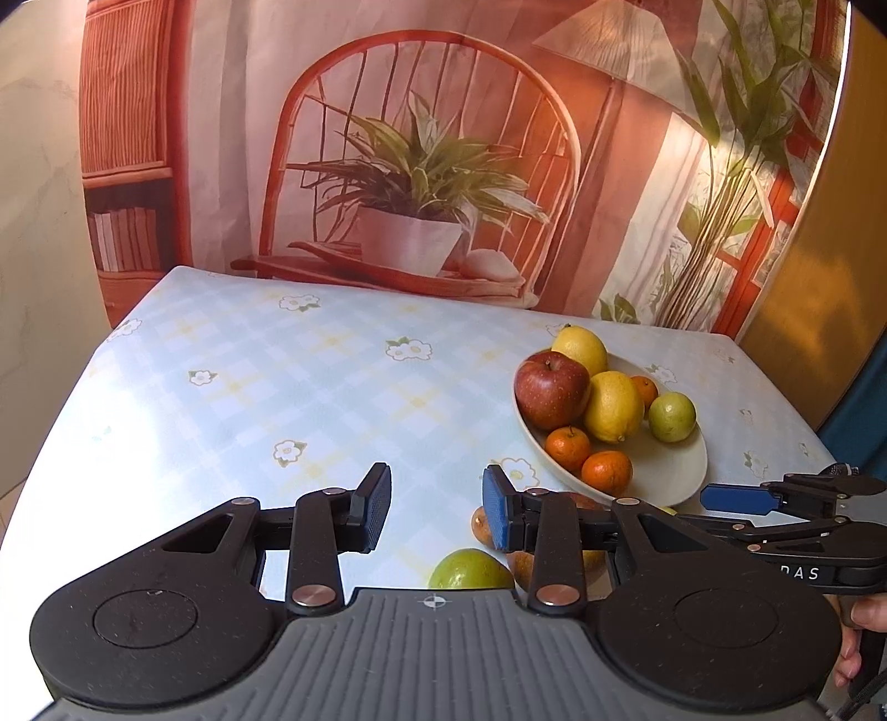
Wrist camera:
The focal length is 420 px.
What distance is the plate @ (669, 471) from the camera at? No need to be exact. Tell me briefly.
Answer:
About 322 mm from the camera.
What distance is the large red-brown apple @ (549, 381) from the camera at? No need to be exact. Tell me briefly.
Answer:
About 303 mm from the camera.
What distance is the green fruit @ (466, 567) from the camera at? No need to be exact. Tell me briefly.
Answer:
About 195 mm from the camera.
What distance is the lemon @ (614, 414) from the camera at? No need to be exact. Tell me briefly.
Answer:
About 305 mm from the camera.
